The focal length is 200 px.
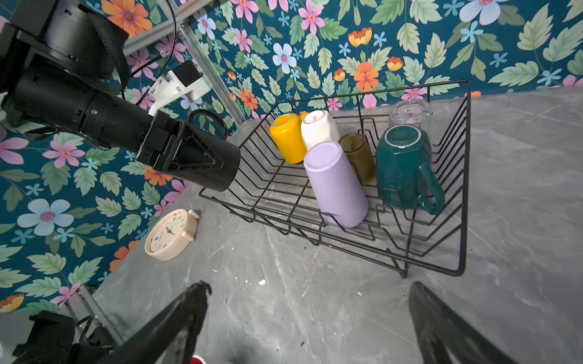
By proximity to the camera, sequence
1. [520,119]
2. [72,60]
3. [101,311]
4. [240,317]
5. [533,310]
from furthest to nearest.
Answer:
[101,311] → [520,119] → [240,317] → [533,310] → [72,60]

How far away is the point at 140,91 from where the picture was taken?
0.66 m

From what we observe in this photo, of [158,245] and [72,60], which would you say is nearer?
[72,60]

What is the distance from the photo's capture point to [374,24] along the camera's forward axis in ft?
1.65

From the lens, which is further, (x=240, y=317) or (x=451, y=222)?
(x=240, y=317)

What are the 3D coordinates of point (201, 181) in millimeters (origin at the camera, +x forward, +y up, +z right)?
(323, -9, -164)

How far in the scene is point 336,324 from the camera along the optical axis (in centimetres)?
29.3

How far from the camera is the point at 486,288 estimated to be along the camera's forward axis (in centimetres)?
25.8

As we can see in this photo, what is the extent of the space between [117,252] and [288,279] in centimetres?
62.4

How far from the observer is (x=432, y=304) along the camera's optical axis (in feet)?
0.25

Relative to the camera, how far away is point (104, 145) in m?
0.25

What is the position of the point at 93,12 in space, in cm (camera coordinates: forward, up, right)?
(21.0, 15.7, -21.8)

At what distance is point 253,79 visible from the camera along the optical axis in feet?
2.55

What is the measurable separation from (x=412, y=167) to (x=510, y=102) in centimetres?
35.5

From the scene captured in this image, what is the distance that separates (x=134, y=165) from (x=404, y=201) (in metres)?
0.79

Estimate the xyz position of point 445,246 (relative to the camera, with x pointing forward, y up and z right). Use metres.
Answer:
(0.306, -0.099, 0.208)

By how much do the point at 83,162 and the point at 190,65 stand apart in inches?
21.54

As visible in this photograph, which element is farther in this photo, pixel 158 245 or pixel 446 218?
pixel 158 245

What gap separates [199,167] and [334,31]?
1.608ft

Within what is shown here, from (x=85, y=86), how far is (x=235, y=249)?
0.35m

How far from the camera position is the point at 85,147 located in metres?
0.57

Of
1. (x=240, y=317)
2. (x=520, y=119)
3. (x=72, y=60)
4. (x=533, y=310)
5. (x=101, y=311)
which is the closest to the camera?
(x=72, y=60)

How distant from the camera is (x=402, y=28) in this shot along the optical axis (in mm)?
485
